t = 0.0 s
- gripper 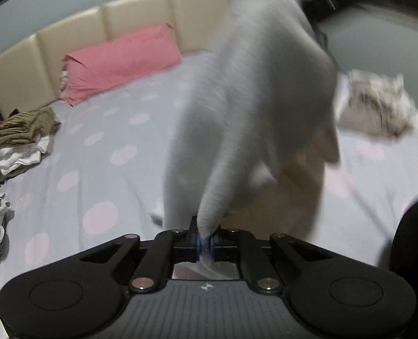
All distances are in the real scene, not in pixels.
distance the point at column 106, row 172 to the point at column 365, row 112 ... 0.63 metres
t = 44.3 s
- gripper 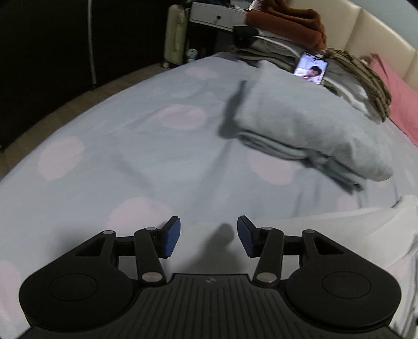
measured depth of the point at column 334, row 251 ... 0.07 metres
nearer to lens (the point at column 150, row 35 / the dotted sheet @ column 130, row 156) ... The dotted sheet @ column 130, row 156
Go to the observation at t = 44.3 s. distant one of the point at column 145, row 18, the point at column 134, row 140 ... The point at column 145, row 18
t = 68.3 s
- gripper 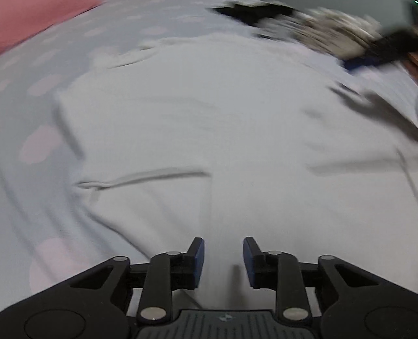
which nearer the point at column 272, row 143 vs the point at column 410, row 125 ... The point at column 272, row 143
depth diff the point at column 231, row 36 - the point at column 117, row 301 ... 0.40 metres
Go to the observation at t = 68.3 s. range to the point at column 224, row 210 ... 0.21 metres
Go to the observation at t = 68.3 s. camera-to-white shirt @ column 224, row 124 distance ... 0.28 metres
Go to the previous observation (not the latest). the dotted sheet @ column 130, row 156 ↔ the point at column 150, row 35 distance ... 1.46 metres
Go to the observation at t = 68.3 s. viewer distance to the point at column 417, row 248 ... 0.18 metres
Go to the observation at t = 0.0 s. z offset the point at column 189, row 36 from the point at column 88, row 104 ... 0.45 metres
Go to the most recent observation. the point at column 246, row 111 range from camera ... 0.29 metres
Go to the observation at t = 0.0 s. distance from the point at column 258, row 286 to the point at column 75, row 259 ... 0.07 metres
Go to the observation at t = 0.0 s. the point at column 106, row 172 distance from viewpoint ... 0.42 metres
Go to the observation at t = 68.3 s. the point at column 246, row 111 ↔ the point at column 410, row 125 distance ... 0.33 metres
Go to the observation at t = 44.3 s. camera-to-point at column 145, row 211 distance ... 0.16 metres
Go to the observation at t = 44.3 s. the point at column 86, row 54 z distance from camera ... 0.88 metres
